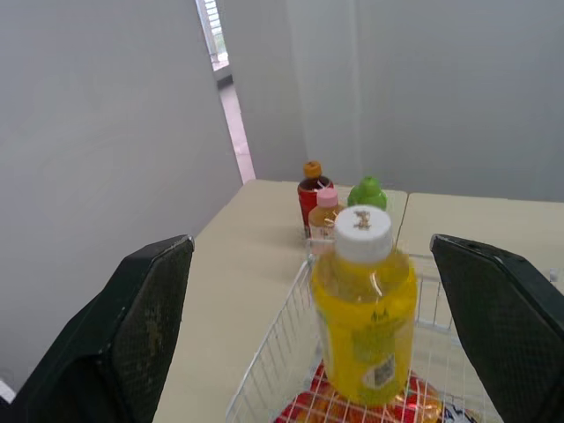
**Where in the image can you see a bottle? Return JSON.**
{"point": [363, 327]}

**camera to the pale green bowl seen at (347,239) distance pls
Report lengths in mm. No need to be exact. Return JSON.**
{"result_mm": null}

